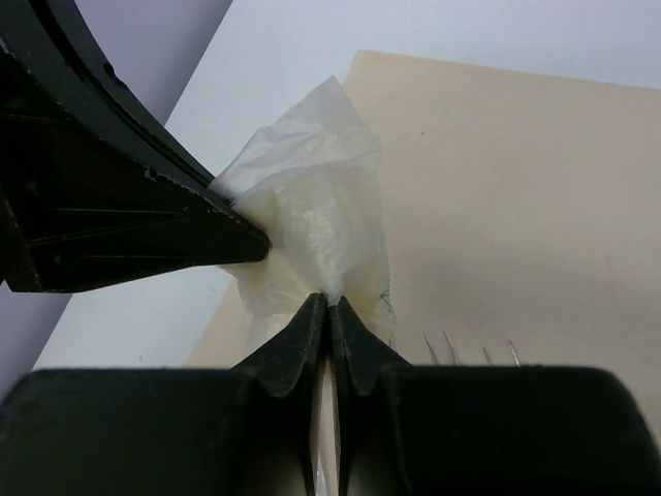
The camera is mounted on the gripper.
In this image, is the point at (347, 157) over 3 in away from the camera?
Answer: yes
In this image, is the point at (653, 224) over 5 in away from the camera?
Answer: yes
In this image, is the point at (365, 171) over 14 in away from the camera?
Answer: no
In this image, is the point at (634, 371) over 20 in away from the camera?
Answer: no
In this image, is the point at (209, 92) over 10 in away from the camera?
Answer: yes
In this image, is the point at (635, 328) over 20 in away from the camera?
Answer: no
